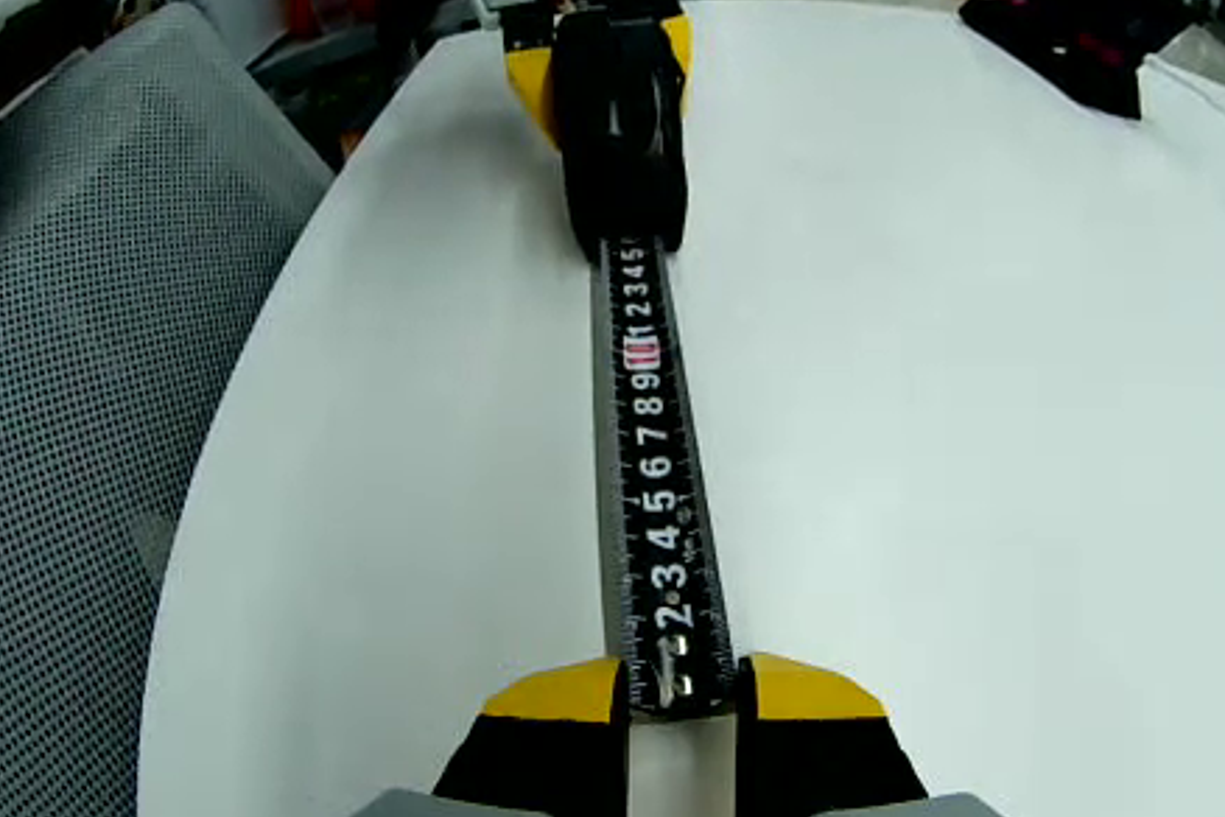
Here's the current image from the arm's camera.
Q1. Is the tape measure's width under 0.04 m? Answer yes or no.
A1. Yes

